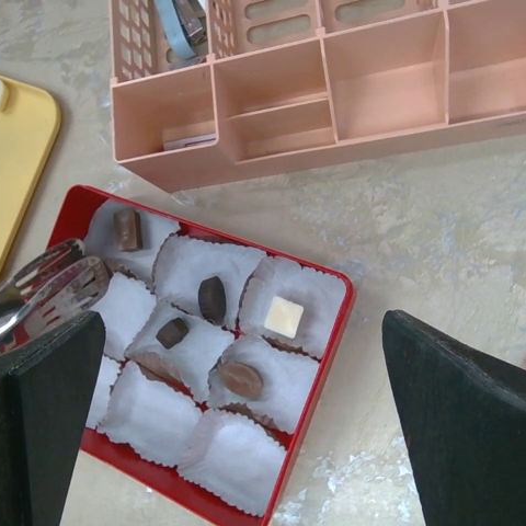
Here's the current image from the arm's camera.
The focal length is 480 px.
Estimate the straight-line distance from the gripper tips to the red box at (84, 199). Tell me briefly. roughly 0.310 m
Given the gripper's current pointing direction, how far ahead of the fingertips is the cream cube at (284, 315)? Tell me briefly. Roughly 0.127 m ahead of the tips.
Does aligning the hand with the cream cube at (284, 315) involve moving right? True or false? true
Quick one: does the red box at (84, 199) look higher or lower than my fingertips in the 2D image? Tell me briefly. In the 2D image, the red box at (84, 199) appears higher than the fingertips.
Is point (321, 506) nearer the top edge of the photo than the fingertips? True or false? False.
